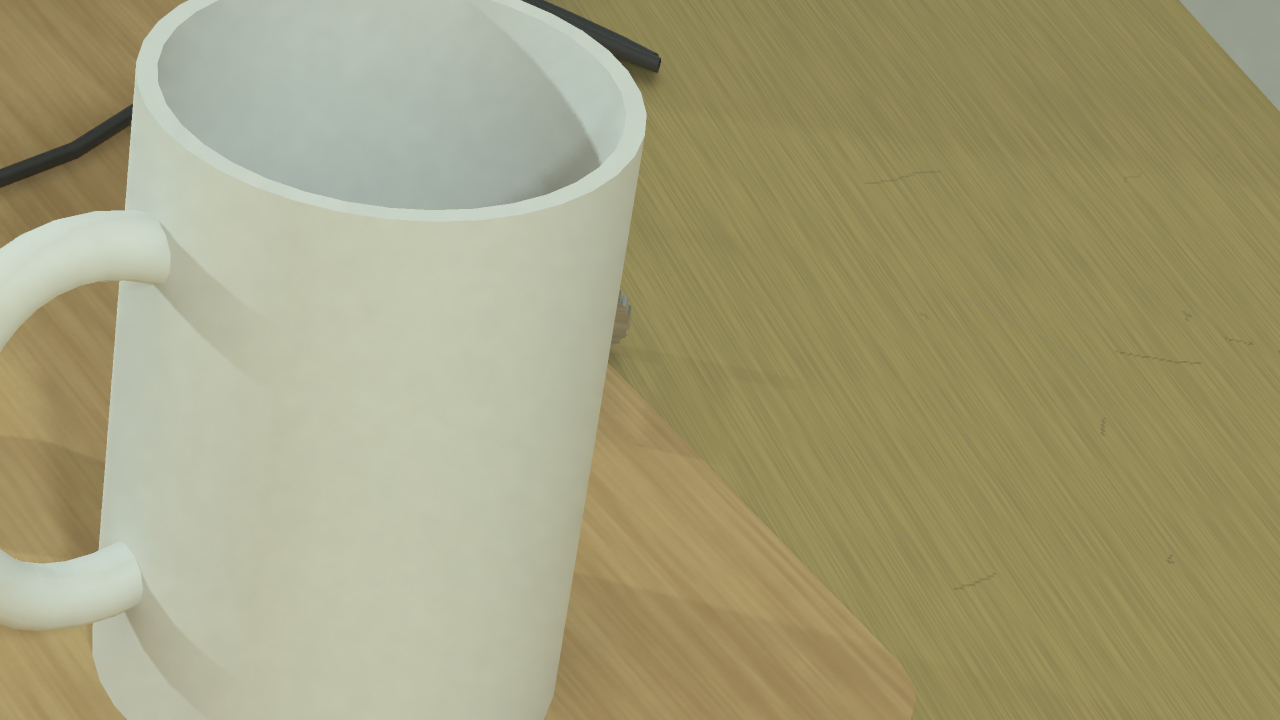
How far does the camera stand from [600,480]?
636mm

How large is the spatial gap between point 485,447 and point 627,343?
0.493 ft

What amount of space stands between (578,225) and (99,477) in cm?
13.5

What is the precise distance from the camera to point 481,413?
0.523 meters

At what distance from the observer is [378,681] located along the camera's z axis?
1.784 feet

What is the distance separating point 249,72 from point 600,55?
54 millimetres

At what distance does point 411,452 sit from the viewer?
0.522 m

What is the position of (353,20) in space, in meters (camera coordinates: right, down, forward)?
(-0.043, -0.051, 0.562)

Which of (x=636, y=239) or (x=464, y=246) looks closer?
(x=464, y=246)

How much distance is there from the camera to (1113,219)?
2.425 feet

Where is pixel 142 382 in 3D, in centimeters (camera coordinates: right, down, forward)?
(-7.2, 0.3, 53.4)

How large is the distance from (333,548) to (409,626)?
0.061 feet

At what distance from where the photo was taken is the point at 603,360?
545mm

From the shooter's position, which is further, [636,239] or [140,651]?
[636,239]

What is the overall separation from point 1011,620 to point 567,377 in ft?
0.396

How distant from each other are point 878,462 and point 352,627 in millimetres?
145

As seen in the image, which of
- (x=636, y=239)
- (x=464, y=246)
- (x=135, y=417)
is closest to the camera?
(x=464, y=246)

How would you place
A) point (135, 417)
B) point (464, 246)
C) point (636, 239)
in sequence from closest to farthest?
point (464, 246) < point (135, 417) < point (636, 239)

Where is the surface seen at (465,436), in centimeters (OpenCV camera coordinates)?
(-2.5, 1.1, 52.4)

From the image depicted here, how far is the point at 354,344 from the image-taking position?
1.677ft

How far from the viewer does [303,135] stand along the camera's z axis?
0.571m

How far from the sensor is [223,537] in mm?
534
